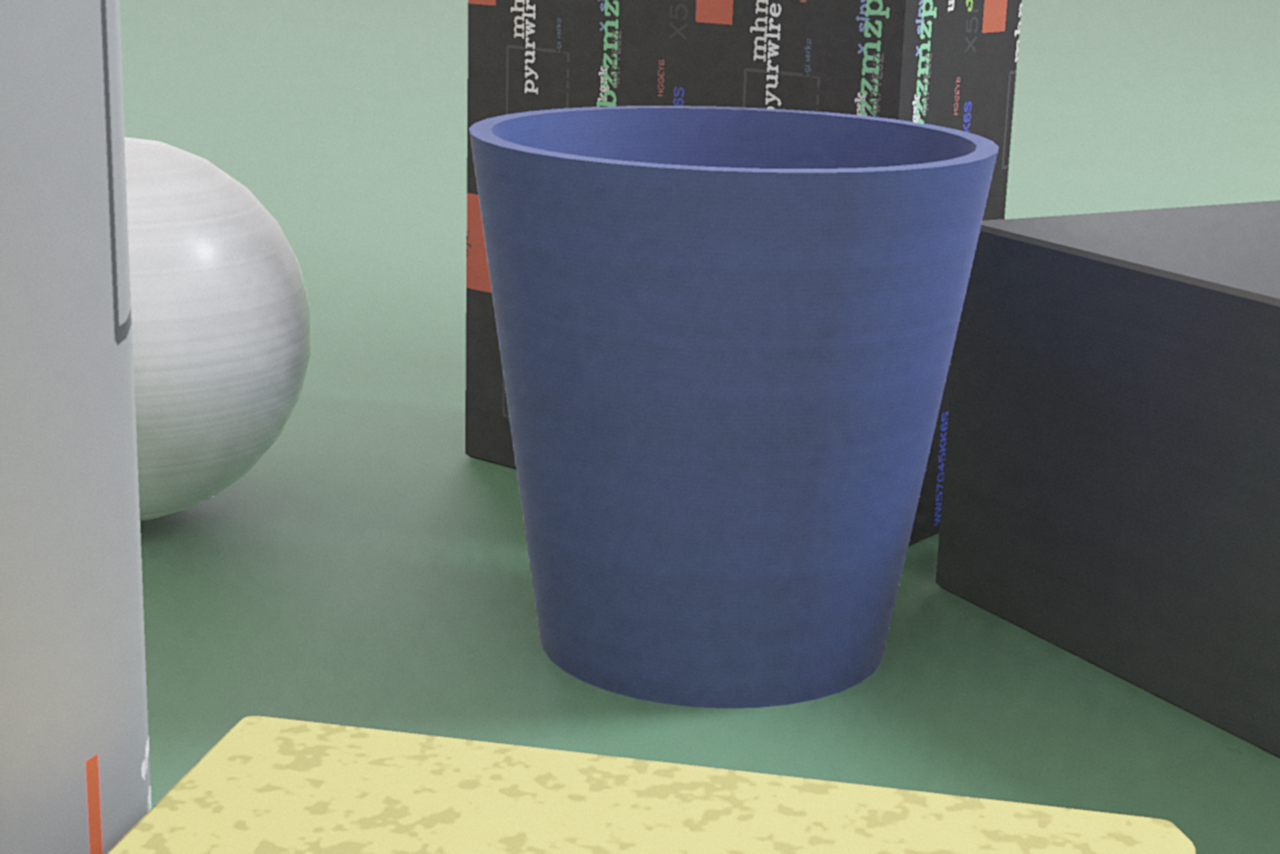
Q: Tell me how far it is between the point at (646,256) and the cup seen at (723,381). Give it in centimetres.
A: It comes to 1.9 centimeters.
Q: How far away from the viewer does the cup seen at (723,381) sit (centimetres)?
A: It's roughly 25.5 centimeters from the lens.
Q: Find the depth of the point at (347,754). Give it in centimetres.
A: It's roughly 19.2 centimeters from the lens.
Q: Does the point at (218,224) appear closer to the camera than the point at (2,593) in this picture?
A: No
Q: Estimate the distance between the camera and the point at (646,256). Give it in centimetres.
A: Maybe 25.1 centimeters.
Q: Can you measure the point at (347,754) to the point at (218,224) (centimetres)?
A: Around 15.2 centimeters, point to point.
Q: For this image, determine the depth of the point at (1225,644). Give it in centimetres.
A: It's about 27.0 centimeters away.
